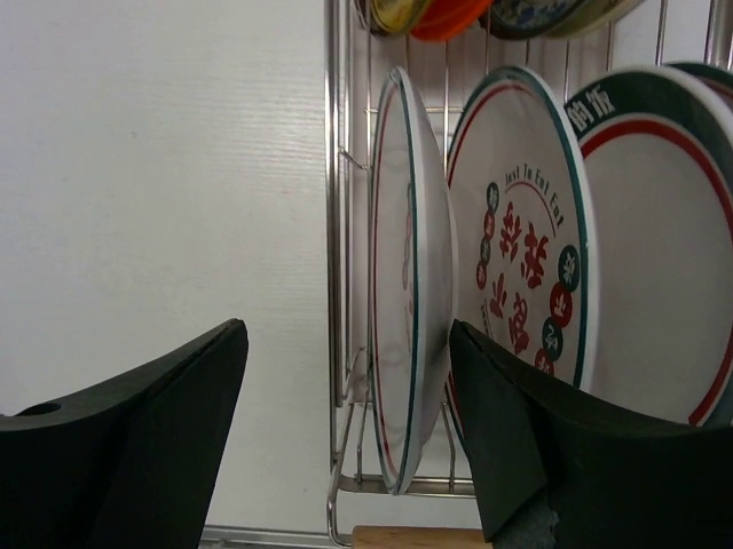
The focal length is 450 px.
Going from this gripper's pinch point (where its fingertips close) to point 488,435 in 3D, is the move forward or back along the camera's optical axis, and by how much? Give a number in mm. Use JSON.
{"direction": "back", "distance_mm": 46}

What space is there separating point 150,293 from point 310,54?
0.755 ft

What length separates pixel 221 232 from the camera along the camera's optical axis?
360mm

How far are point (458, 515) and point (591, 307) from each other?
12.74 inches

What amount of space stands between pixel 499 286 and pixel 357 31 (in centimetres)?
22.4

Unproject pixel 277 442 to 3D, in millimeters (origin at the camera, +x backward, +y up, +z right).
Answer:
(-385, -138, -77)

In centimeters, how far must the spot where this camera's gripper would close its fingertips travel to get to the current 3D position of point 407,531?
11.0

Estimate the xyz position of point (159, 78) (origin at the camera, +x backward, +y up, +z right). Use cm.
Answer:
(-34.4, 15.8, -16.1)

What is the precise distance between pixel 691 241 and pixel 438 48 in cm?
22.4

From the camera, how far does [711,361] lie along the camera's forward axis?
0.16m

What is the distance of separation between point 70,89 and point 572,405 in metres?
0.42

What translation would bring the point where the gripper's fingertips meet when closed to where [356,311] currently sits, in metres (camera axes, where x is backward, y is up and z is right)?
(-0.212, -0.008, -0.002)

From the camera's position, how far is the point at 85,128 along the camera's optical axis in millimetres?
353

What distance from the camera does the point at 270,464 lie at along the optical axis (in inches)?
15.30

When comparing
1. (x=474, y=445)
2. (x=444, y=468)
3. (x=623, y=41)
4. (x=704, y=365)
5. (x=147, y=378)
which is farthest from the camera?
(x=444, y=468)

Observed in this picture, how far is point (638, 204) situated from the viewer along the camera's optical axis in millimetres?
212

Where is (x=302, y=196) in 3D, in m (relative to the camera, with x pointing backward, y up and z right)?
(-0.352, 0.067, -0.050)

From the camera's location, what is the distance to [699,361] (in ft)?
0.54

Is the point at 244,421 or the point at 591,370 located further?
the point at 244,421

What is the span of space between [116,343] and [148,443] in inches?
13.62

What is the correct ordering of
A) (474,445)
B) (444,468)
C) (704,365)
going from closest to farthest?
(474,445), (704,365), (444,468)

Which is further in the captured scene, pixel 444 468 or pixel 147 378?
pixel 444 468

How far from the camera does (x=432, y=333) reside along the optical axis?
0.14m

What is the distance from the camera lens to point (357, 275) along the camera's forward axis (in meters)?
0.36

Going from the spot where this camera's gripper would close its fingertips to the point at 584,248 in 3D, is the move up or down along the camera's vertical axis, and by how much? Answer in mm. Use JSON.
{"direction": "up", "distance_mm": 26}

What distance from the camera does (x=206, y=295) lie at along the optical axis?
1.208 ft
